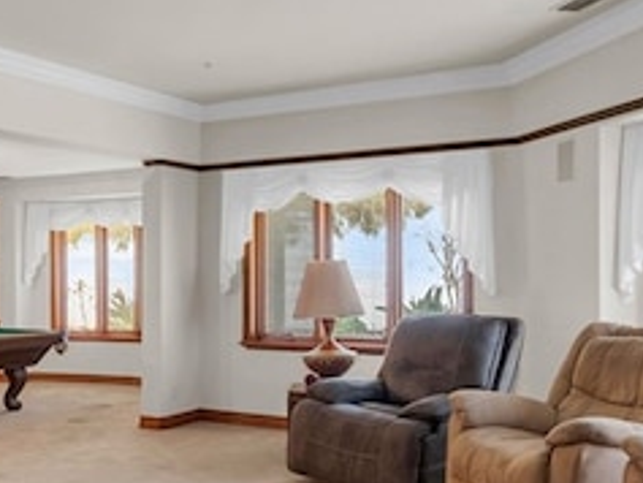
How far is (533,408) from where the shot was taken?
3899mm

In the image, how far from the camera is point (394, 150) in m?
5.98

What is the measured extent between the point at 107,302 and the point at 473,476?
6528 mm

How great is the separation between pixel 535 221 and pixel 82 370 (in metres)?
5.84

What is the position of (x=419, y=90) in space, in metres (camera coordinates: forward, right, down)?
(5.89, 0.69, -1.05)

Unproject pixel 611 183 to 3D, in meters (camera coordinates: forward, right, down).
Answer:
(4.78, 1.68, -0.32)

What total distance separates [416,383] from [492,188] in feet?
5.24

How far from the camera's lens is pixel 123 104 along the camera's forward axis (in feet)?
19.8

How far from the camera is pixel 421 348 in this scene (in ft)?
15.8

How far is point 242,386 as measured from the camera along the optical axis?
6.62 m

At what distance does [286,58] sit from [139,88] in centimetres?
133

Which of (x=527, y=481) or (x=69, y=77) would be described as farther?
(x=69, y=77)

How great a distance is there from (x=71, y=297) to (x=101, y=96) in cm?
416

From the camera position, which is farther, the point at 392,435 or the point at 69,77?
the point at 69,77

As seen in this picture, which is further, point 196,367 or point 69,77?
point 196,367

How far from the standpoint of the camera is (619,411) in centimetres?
362

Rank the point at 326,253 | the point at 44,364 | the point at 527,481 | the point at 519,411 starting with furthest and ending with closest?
the point at 44,364, the point at 326,253, the point at 519,411, the point at 527,481

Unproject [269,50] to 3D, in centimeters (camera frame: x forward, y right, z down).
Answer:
(515, -32, -117)

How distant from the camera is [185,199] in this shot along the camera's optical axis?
21.9 ft

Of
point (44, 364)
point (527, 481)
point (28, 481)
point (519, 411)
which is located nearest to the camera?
point (527, 481)

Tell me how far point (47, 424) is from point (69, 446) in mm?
982

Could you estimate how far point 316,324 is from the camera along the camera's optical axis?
6.42 meters

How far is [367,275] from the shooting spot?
6.42m
